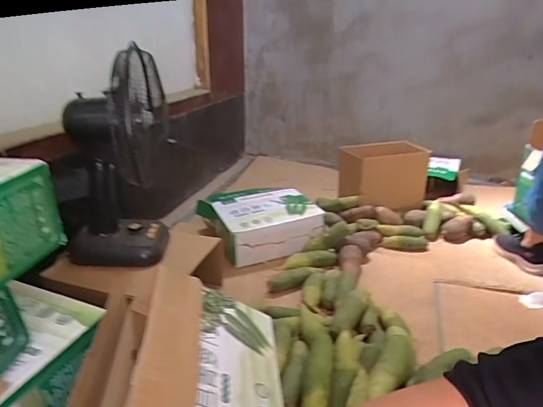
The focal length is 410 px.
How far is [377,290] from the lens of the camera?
1270 millimetres

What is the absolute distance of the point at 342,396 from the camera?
2.642ft

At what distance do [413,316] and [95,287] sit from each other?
0.869 meters

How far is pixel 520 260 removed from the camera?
1.430 m

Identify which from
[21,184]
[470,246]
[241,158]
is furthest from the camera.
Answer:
[241,158]

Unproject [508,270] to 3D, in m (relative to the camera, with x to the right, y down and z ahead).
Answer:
(0.803, 0.228, 1.409)

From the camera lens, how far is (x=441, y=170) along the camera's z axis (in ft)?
6.778

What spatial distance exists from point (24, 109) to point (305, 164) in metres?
1.772

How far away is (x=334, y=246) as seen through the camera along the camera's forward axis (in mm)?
1503

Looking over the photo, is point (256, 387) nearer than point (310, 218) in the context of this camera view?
Yes

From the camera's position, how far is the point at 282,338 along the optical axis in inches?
39.70

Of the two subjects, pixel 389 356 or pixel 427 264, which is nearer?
pixel 389 356

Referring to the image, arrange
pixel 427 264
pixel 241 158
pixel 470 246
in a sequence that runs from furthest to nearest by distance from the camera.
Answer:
pixel 241 158 → pixel 470 246 → pixel 427 264

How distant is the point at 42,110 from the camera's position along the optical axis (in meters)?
1.127

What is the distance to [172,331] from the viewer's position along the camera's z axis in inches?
27.49

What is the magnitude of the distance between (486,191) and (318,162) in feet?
3.194

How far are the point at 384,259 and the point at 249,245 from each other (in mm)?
498

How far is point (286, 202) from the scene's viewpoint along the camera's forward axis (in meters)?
1.609

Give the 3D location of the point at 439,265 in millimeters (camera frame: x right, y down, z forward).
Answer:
(598, 220, 1478)

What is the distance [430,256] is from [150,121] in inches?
44.15

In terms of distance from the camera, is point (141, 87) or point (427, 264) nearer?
point (141, 87)

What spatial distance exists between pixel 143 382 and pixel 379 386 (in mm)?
401

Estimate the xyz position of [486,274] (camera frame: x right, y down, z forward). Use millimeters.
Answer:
(726, 242, 1402)
